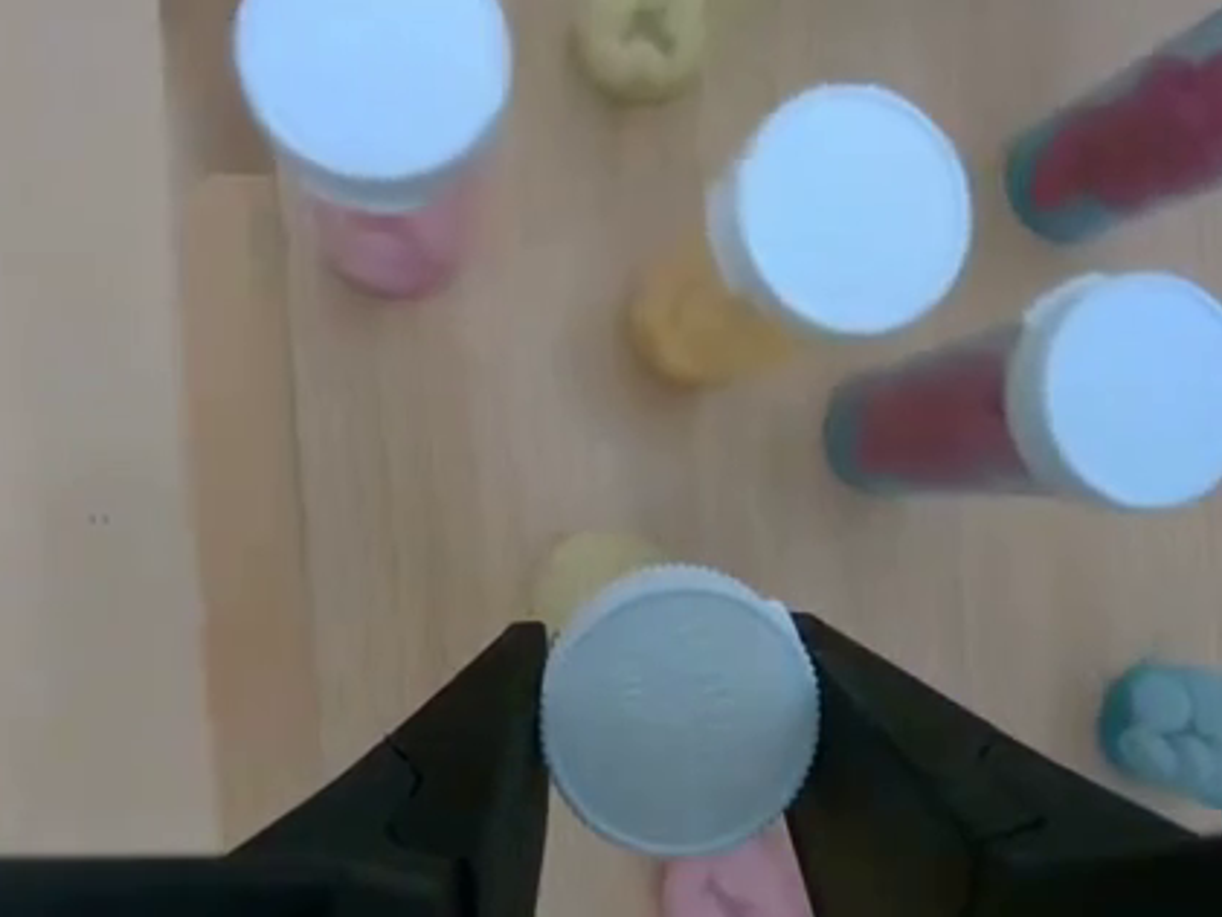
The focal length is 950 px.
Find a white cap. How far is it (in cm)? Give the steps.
Position in the image: (680, 686)
Edge pixels: (679, 567), (679, 854)
Span in pixels = 854 − 567 = 287 px
True span ≈ 2.6 cm
Distance = focal length × true span ÷ span in pixels = 950 × 2.6 ÷ 287 = 8.6 cm
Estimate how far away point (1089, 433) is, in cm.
10.1
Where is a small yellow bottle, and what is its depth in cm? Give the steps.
Position in the image: (822, 259)
Edge pixels: (715, 183), (898, 326)
Span in pixels = √((898 − 715)² + (326 − 183)²) = 232 px
True span ≈ 2.4 cm
Distance = focal length × true span ÷ span in pixels = 950 × 2.4 ÷ 232 = 9.8 cm
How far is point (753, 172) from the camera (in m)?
0.097
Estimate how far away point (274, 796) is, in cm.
19.2
